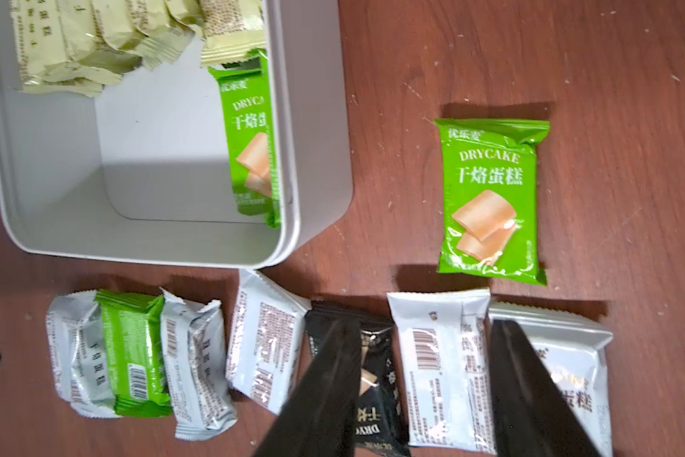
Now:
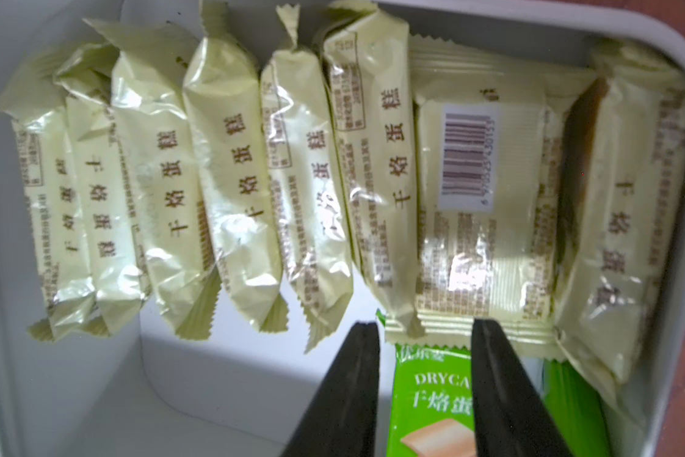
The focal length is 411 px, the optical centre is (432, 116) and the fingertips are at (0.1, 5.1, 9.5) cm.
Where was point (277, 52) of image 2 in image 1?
out of view
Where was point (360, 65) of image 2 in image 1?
out of view
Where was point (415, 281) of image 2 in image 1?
[199, 10]
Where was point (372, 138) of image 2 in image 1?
out of view
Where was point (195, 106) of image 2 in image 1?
out of view
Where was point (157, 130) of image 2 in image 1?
out of view
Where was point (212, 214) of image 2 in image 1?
out of view
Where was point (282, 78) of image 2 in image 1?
out of view
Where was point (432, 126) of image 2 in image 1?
out of view
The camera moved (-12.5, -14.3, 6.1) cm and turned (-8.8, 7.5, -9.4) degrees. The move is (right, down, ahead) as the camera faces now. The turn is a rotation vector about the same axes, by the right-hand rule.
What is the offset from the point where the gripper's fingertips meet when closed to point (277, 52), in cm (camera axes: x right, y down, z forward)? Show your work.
In image 1: out of view, so can't triangulate
Estimated depth ≈ 10.4 cm
Right of the camera = (x − centre x) × depth / focal length = (277 − 432) × 10.4 / 411 = -3.9 cm
Down from the camera = (y − centre y) × depth / focal length = (52 − 116) × 10.4 / 411 = -1.6 cm
From the fingertips = (right, down, depth) − fingertips = (-3.9, -1.6, 10.4) − (0.1, 5.1, 9.5) = (-4.0, -6.7, 0.9) cm
Would closing now pinch that exact spot? no
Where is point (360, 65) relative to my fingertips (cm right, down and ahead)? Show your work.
In image 1: out of view, so can't triangulate
Estimated depth ≈ 9.9 cm
Right of the camera = (x − centre x) × depth / focal length = (360 − 432) × 9.9 / 411 = -1.7 cm
Down from the camera = (y − centre y) × depth / focal length = (65 − 116) × 9.9 / 411 = -1.2 cm
From the fingertips = (right, down, depth) − fingertips = (-1.7, -1.2, 9.9) − (0.1, 5.1, 9.5) = (-1.8, -6.3, 0.4) cm
Would closing now pinch that exact spot? no
